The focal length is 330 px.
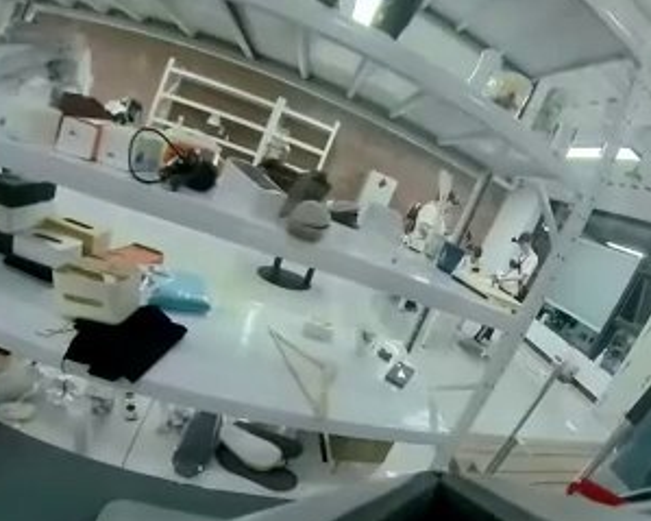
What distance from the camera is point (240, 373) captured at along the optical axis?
0.87 meters

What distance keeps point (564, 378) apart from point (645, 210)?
2.53 m

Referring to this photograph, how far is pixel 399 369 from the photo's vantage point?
1143mm

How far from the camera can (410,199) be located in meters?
5.76

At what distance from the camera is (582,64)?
30.80 inches

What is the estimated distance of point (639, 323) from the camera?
2.87 m

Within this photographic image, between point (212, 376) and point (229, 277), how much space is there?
2.26 meters

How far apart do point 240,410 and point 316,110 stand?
5.44 metres

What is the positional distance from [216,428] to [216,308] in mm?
419

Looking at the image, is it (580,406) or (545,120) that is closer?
(545,120)

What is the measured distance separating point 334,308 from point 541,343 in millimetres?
3293

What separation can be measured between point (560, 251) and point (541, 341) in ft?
14.51

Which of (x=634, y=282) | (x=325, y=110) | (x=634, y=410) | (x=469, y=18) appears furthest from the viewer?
(x=325, y=110)

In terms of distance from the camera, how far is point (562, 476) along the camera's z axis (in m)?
1.33

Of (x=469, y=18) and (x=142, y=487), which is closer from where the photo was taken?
(x=142, y=487)

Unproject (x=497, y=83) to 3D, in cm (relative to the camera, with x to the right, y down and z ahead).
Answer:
(35.8, -41.7, 64.3)

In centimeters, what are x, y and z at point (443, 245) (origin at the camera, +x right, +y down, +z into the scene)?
(36.4, -5.5, 99.5)

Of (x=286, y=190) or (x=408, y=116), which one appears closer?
(x=286, y=190)

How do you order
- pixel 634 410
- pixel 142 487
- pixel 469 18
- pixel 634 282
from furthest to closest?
pixel 634 282, pixel 469 18, pixel 142 487, pixel 634 410

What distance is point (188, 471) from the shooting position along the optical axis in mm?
930

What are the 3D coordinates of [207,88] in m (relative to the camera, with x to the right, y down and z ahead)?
(-1.988, -2.762, 5.312)

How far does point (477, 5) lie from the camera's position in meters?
0.86

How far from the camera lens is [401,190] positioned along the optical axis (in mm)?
5735
